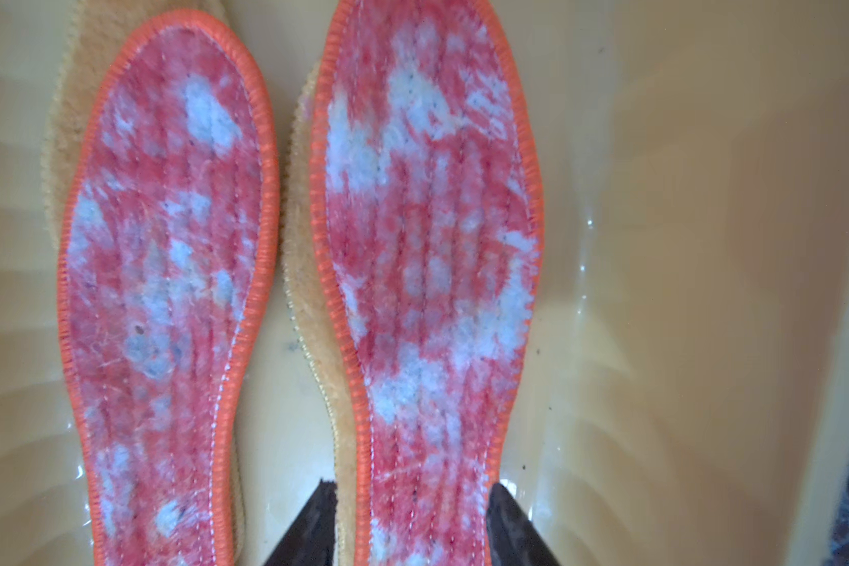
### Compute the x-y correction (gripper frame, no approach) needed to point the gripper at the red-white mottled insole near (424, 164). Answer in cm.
right by 0.4, then up by 7.6

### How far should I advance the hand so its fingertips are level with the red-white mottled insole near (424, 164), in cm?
5.1

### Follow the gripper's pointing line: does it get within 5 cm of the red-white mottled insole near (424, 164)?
nope

